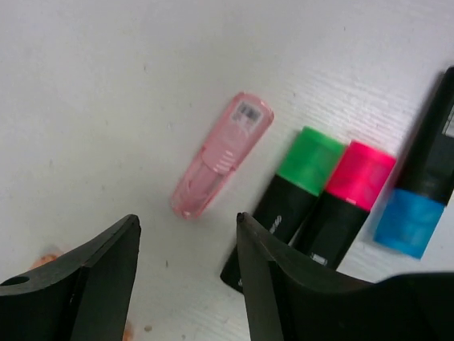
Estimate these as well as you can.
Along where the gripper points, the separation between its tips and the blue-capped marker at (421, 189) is 0.020 metres.
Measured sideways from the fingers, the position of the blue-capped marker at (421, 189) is 0.122 metres to the right.
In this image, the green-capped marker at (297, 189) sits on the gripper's right.
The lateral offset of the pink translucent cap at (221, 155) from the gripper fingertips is 0.019 metres to the right.
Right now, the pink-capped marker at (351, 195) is 0.089 metres from the gripper tips.
